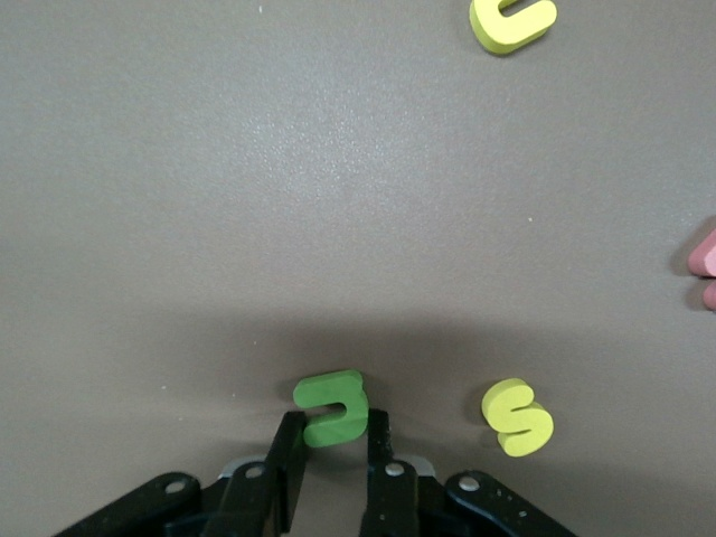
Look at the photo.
Relative to the camera, the spot at pixel [674, 149] sits at a depth of 150 mm.
In camera coordinates, the spot at pixel [253, 469] has a depth of 118 mm.
The segment joining the spot at pixel [253, 469] and the spot at pixel [119, 28] has a length of 150 mm.
